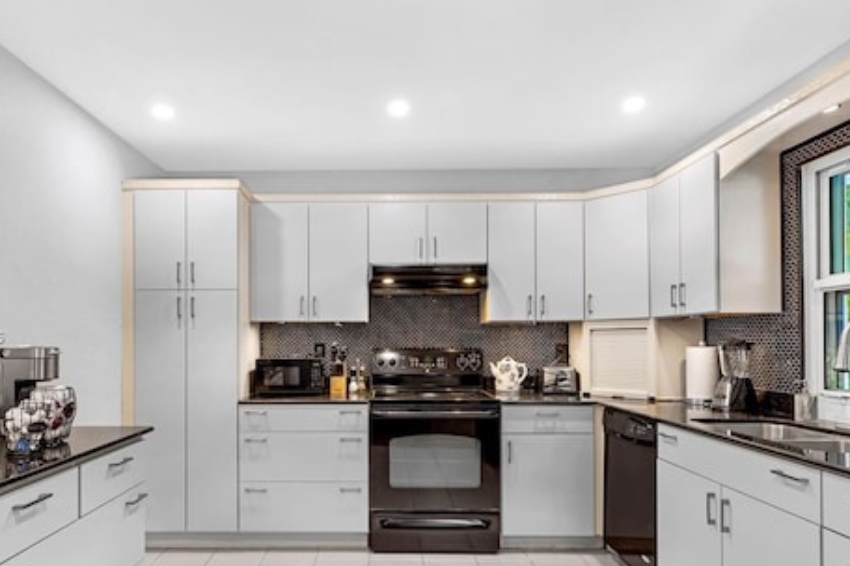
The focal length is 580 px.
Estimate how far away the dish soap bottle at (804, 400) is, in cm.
268.2
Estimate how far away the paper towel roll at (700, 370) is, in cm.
328.5
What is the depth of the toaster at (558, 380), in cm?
395.1
